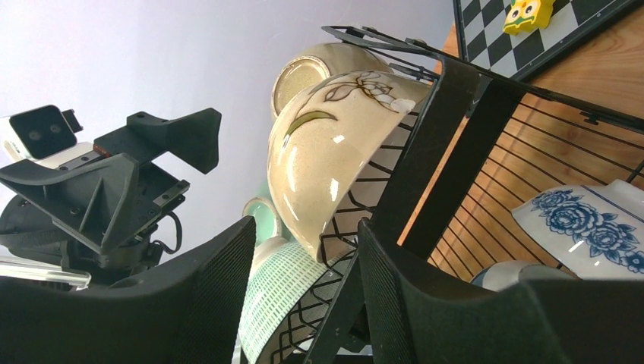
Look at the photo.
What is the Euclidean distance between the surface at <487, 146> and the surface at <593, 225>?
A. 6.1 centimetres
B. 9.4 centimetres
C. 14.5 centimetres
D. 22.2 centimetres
D. 22.2 centimetres

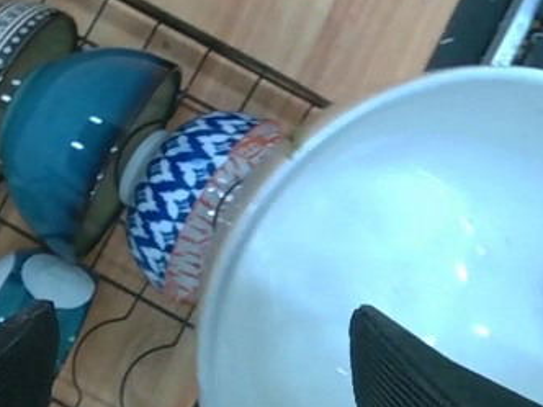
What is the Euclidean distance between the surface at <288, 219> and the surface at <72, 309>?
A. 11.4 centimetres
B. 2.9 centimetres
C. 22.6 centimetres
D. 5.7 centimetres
C. 22.6 centimetres

